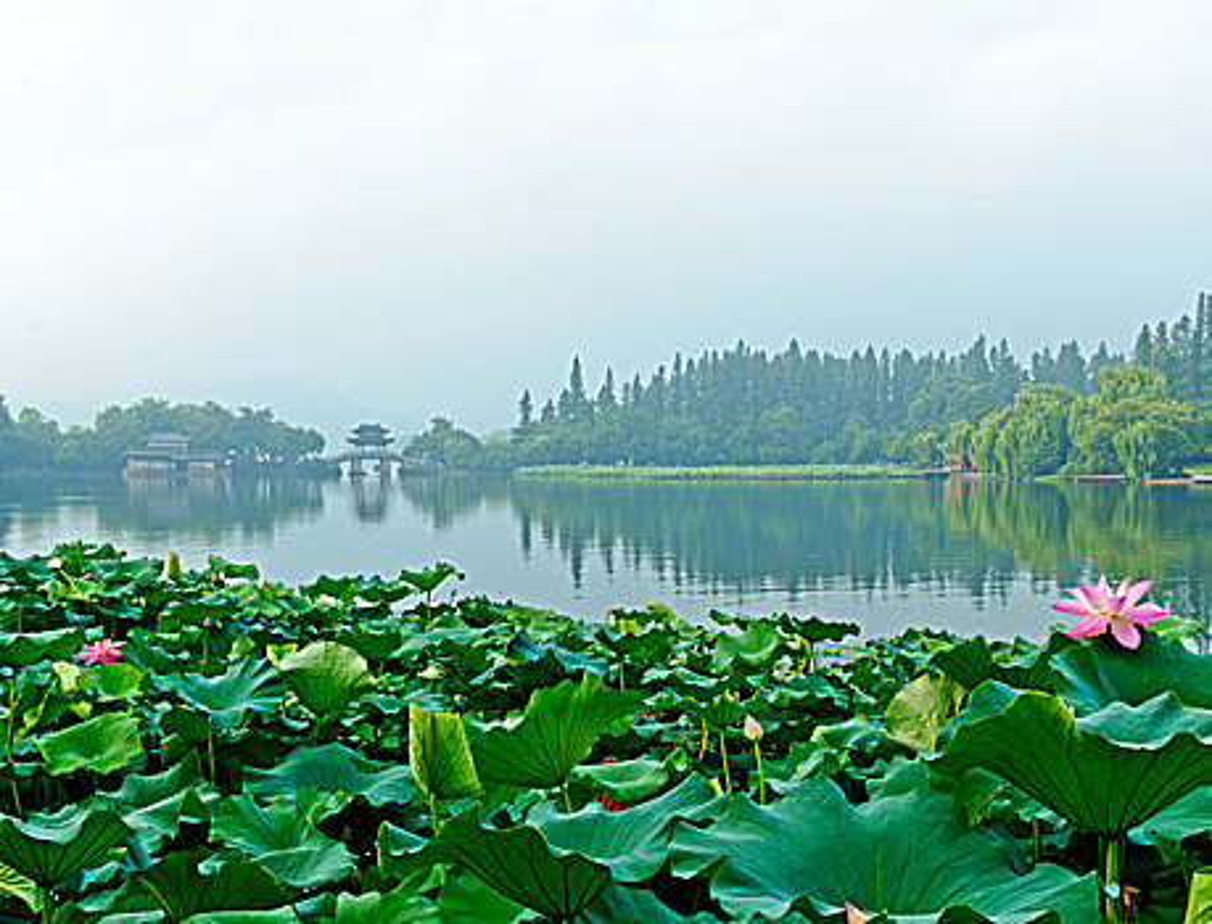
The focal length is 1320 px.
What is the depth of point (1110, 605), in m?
2.67
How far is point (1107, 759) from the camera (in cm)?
261.3
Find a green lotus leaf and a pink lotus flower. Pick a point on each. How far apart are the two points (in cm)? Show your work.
Green lotus leaf: at (627, 830), depth ≈ 264.5 cm
Pink lotus flower: at (1110, 611), depth ≈ 266.6 cm
Difference in the image plane ≈ 106.6 cm
Depth difference = 266.6 - 264.5 = 2.1 cm
Total distance = sqrt(difference in the image plane^2 + depth difference^2) = sqrt(106.6^2 + 2.1^2) = 106.6 cm
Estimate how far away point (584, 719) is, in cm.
267.2
